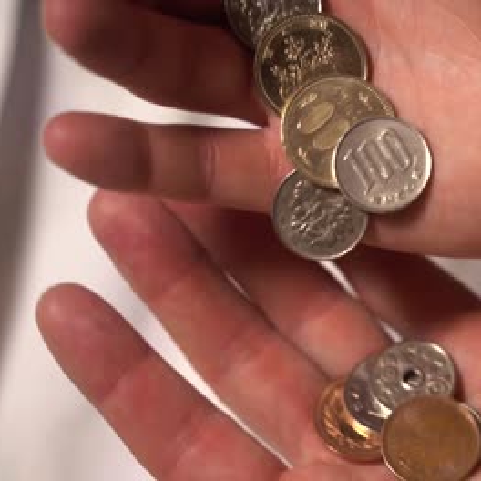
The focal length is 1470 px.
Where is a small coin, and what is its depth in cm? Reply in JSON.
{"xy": [327, 122], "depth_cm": 34.8}
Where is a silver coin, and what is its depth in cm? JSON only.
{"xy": [383, 164], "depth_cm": 33.9}
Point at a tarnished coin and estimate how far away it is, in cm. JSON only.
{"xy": [305, 57], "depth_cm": 35.3}
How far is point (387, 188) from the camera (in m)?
0.339
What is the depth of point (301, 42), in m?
0.352
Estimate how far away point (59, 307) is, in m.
0.351
